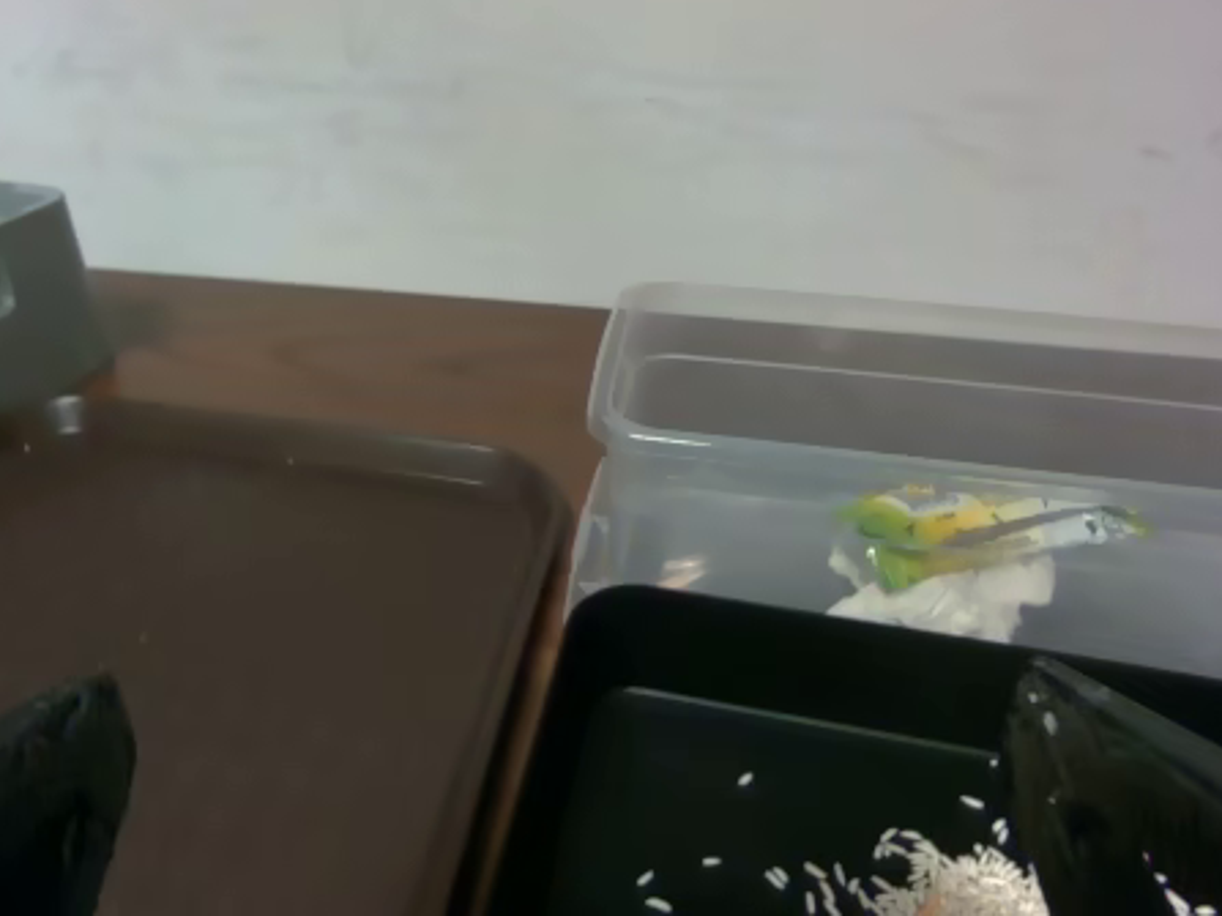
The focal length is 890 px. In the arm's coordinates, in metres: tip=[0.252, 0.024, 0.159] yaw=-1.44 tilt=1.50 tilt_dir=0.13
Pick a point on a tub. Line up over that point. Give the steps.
Tub: at (996, 411)
Spot straight below the gripper: below the picture
Error right in the picture ≈ 0.192 m
Error up in the picture ≈ 0.271 m
Picture right, in the arm's axes = (cos(yaw), sin(yaw)) = (cos(-1.44), sin(-1.44)) = (0.130, -0.991)
Picture up, in the arm's axes = (-sin(yaw), cos(yaw)) = (0.991, 0.130)
Move = error right * picture right + error up * picture up = 0.192 * (0.130, -0.991) + 0.271 * (0.991, 0.130) = (0.294, -0.155) m
Goal = tip + move = (0.252, 0.024) + (0.294, -0.155) = (0.546, -0.131) m
Length of the move = sqrt(0.294^2 + (-0.155)^2) = 0.332 m
Already lined up (within 0.02 m)? 0.332 >= 0.02, so no
